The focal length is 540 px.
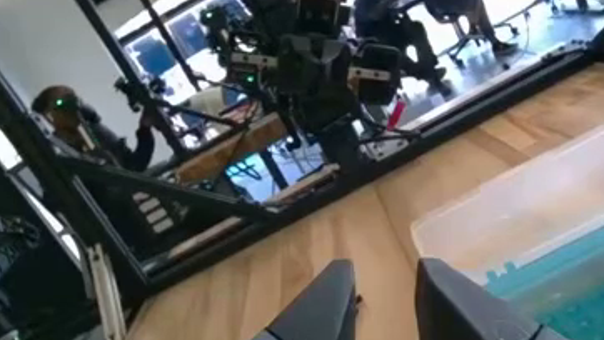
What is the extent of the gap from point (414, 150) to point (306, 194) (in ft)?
0.542

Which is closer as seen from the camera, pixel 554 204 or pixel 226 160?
pixel 554 204

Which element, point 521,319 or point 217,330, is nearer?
point 521,319

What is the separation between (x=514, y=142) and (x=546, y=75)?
0.166 metres

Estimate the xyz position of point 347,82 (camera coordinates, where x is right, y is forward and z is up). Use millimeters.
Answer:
(53, 617, 98)

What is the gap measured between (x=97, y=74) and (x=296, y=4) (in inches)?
127.07

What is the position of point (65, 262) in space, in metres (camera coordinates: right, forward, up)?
(-0.384, 0.911, -0.153)

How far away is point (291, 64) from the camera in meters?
0.600

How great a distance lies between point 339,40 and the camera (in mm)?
614

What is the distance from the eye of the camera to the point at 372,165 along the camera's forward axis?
2.458ft

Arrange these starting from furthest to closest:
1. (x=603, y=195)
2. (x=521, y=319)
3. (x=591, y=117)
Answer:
(x=591, y=117) > (x=603, y=195) > (x=521, y=319)

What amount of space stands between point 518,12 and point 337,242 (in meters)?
3.866

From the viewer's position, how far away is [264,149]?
70.05 inches

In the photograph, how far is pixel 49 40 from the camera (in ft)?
11.629

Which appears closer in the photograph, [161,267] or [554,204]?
[554,204]

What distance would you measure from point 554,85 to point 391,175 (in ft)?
0.832

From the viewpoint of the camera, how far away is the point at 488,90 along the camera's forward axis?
77.8cm

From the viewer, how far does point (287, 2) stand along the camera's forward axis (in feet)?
2.079

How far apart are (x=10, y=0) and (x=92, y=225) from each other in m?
3.334

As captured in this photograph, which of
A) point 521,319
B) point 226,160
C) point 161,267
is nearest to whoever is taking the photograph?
point 521,319

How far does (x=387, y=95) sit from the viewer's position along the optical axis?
0.619 metres

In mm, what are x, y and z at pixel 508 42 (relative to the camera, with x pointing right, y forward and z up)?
(1504, 3895, 928)

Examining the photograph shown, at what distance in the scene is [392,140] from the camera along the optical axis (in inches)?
31.11
